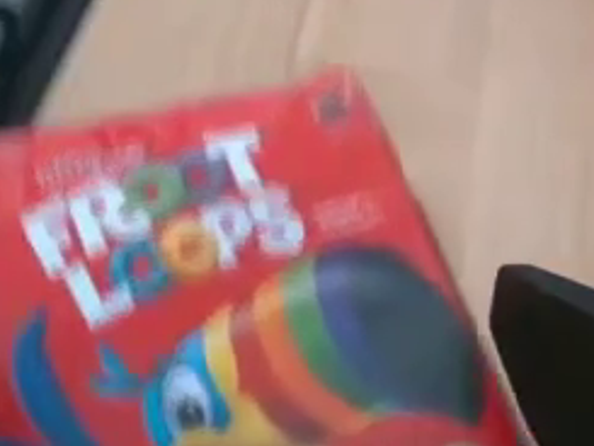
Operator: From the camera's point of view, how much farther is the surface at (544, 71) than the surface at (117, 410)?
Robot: I'd say 91mm.
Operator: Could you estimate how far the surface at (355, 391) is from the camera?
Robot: The camera is 115mm from the surface at (355, 391).
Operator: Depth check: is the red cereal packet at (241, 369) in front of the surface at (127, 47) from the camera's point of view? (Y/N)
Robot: Y
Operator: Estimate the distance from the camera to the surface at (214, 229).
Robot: The camera is 127mm from the surface at (214, 229).
